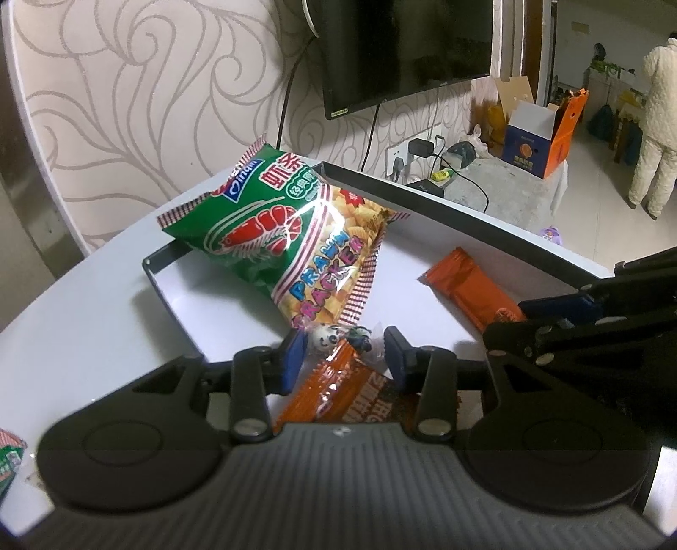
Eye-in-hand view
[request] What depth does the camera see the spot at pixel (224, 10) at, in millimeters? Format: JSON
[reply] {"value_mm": 343}
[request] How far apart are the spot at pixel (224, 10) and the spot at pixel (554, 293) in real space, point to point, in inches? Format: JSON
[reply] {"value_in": 21.4}
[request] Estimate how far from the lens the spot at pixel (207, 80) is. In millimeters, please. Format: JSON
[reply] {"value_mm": 390}
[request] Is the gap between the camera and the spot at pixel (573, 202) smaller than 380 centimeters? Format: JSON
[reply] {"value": true}
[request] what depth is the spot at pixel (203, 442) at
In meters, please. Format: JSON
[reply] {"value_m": 0.052}
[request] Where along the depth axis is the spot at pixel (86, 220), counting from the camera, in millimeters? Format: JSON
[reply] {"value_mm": 334}
